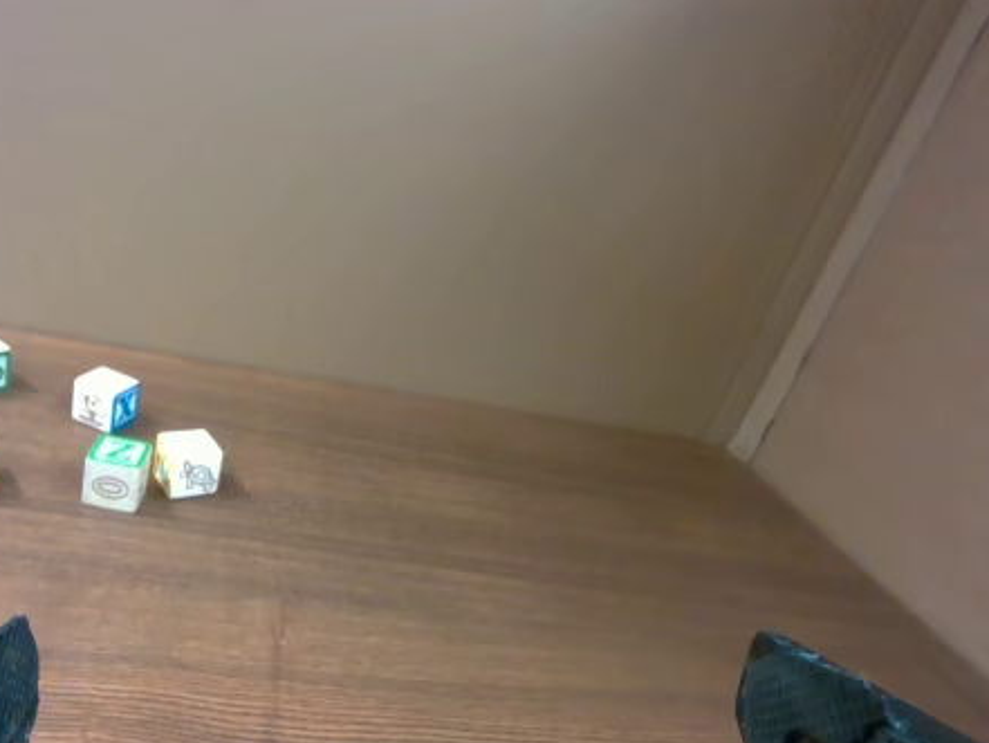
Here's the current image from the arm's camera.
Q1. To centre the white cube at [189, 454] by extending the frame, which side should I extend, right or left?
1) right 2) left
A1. 2

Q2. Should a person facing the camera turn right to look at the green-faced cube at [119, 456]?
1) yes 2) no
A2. 1

